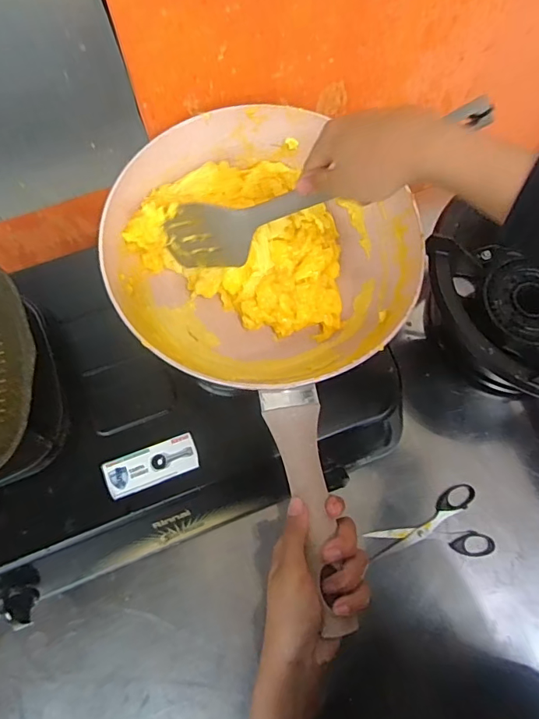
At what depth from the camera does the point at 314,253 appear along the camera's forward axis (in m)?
0.494

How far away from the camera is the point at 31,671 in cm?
52.9

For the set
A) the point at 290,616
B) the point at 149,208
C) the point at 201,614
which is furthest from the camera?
the point at 201,614

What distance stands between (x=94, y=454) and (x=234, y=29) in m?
0.443

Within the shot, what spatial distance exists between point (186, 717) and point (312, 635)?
299mm

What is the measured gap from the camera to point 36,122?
551 millimetres

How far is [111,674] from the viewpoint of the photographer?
1.729 feet

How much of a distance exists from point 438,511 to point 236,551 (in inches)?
10.11

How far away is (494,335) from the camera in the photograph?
2.079 ft

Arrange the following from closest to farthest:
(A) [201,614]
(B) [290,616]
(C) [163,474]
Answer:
(B) [290,616]
(C) [163,474]
(A) [201,614]

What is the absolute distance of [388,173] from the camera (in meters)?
0.307

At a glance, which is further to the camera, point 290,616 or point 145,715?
point 145,715

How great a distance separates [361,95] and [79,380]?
1.566 ft

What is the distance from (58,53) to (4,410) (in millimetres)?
372

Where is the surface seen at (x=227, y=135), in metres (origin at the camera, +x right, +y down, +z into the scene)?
(-0.046, -0.245, 0.514)

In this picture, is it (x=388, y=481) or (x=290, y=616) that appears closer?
(x=290, y=616)

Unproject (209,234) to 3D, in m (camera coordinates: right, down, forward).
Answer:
(-0.058, -0.121, 0.455)

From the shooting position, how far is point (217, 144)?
51.8 centimetres

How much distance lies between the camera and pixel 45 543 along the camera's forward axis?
476mm

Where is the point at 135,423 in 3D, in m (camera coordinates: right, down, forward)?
(-0.146, 0.070, 0.512)

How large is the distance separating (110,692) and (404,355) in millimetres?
547

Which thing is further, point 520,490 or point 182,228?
point 520,490

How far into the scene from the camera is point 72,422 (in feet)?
1.641
